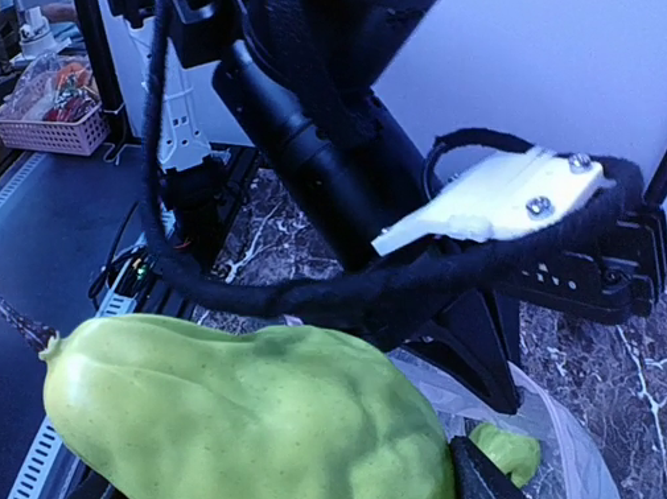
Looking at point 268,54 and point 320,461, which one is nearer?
point 320,461

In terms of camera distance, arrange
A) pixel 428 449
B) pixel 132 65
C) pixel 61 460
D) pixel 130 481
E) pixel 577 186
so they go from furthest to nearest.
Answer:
pixel 132 65 > pixel 61 460 > pixel 577 186 > pixel 428 449 > pixel 130 481

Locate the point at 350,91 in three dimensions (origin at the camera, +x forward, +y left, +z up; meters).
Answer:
(0.152, -0.006, 0.055)

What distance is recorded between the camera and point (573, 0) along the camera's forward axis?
50.4cm

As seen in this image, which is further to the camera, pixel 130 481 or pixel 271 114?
pixel 271 114

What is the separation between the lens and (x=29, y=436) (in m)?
0.417

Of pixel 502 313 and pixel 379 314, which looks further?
pixel 502 313

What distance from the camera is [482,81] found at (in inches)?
24.24

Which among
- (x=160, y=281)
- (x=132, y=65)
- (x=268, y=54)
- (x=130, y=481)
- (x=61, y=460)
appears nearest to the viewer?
(x=130, y=481)

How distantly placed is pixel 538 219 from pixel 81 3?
770mm

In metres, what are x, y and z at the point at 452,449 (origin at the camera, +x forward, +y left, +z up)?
(0.088, -0.026, -0.043)

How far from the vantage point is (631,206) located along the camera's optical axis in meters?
0.091

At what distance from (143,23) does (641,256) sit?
17.61 inches

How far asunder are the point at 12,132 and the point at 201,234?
0.545 m

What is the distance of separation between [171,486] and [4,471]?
0.526m

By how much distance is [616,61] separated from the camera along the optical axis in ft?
1.810

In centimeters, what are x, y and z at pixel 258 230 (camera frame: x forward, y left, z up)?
(65.7, 11.0, 2.8)

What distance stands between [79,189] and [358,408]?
0.790 metres

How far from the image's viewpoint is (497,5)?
53.2cm

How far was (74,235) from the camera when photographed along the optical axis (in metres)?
0.636

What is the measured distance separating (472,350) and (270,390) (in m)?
0.119

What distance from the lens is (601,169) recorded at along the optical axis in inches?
4.17

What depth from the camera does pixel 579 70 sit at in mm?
575
